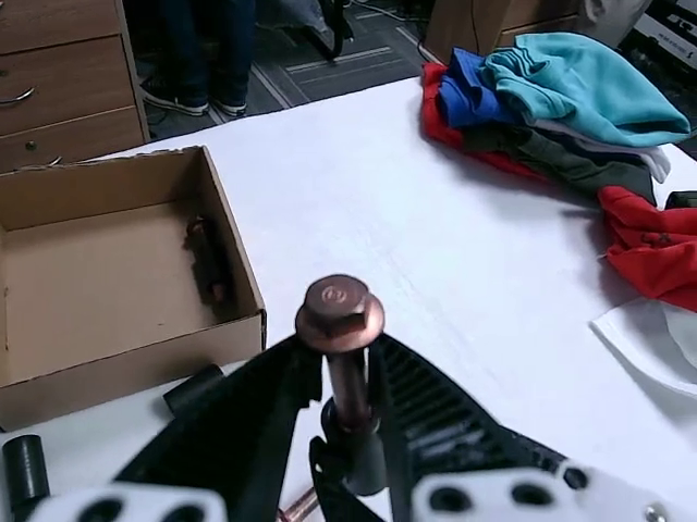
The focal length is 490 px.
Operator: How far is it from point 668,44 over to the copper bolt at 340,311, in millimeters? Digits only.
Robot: 2630
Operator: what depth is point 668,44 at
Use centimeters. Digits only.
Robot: 213.0
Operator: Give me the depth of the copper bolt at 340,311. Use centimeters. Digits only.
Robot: 11.3
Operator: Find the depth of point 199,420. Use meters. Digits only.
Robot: 0.096
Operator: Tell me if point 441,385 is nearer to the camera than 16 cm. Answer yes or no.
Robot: Yes
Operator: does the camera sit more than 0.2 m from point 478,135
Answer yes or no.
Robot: Yes
